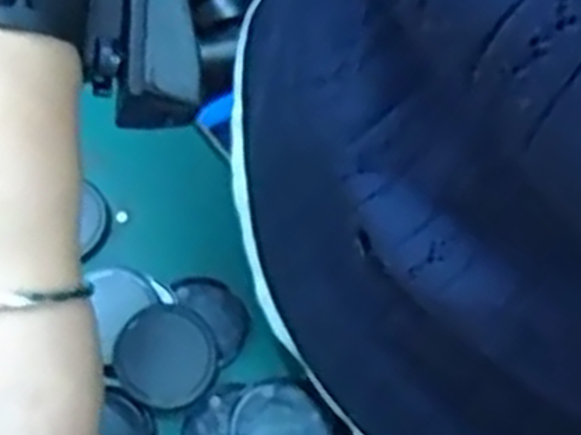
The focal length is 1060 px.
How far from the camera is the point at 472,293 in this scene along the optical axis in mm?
287

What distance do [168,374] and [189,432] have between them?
1.22 inches

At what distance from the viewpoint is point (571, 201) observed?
20.1 centimetres

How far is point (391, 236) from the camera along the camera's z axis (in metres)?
0.298

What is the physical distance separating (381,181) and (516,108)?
10.3cm

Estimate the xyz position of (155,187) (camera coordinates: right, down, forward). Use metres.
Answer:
(-0.069, -0.015, 0.537)

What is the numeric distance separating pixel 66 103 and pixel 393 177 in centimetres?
10.3

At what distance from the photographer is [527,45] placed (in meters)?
0.191

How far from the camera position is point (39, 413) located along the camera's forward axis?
0.310m

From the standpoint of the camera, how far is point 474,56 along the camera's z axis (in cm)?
20.3

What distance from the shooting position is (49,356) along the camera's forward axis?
0.313 m

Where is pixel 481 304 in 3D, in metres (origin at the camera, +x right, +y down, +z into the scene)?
(0.050, 0.023, 0.287)

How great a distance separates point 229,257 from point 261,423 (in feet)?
0.297

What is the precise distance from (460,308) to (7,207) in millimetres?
135

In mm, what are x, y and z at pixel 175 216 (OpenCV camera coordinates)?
(-59, 0, 543)

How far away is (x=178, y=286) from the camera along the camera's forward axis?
1.791 ft

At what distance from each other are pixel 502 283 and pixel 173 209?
287 mm

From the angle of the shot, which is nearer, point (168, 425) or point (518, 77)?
point (518, 77)

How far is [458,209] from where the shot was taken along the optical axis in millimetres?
283
